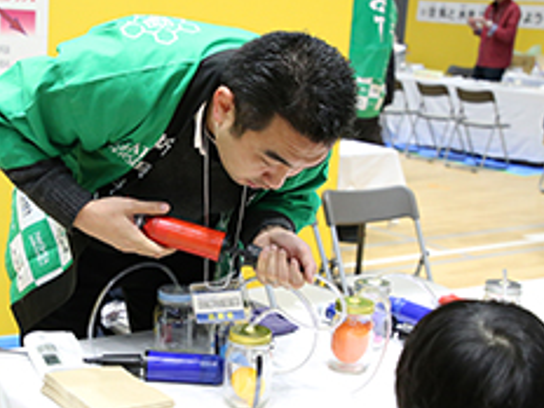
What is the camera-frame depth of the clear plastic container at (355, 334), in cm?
167.5
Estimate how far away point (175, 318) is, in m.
1.706
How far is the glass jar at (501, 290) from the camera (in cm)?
207.0
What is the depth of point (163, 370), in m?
1.594
